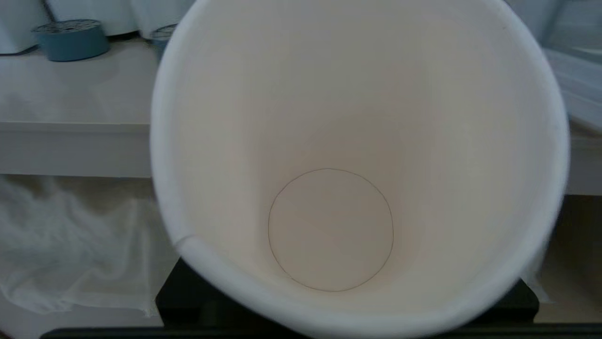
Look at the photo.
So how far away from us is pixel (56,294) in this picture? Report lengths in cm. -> approximately 75.3cm
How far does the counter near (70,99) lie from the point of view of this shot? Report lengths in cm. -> approximately 46.3cm
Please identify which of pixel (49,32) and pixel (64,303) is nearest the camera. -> pixel (49,32)
